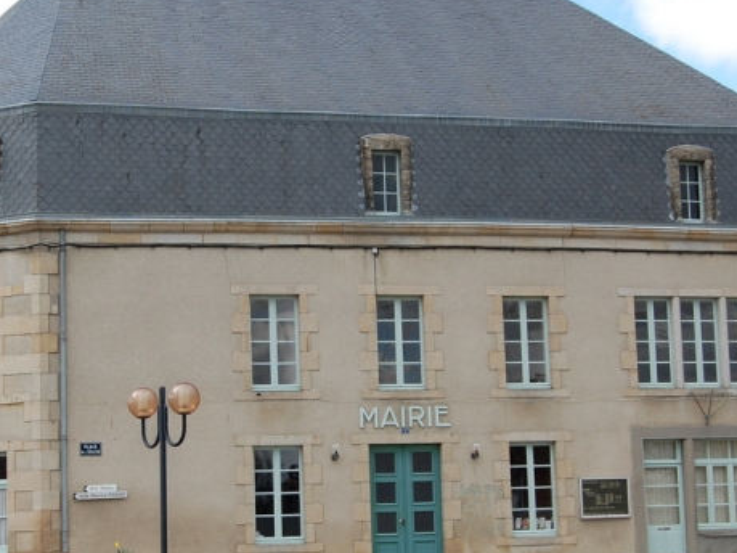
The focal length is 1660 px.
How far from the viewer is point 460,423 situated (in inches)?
1046

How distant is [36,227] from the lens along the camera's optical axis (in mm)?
25015

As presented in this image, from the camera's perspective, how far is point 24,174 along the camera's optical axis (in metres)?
25.2

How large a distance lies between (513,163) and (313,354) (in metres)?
4.66

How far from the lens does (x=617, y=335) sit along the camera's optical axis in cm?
2744

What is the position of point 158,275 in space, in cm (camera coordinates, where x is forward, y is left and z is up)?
(2559, 326, 1)

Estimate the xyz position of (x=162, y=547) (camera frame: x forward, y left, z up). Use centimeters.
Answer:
(2076, 259, -341)

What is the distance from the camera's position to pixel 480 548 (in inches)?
1038

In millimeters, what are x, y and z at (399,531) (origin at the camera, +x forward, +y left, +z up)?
(26160, -483, -4024)

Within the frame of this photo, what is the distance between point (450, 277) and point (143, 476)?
5.89 meters

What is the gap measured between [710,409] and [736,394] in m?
0.53

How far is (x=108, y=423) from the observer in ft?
82.0

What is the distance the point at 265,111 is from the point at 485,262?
14.2ft

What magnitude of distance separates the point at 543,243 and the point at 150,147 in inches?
260

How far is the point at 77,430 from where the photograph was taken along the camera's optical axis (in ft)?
81.5

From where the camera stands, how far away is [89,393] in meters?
25.0

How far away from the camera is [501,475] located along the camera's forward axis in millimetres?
26625

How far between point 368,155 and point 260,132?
5.80 ft
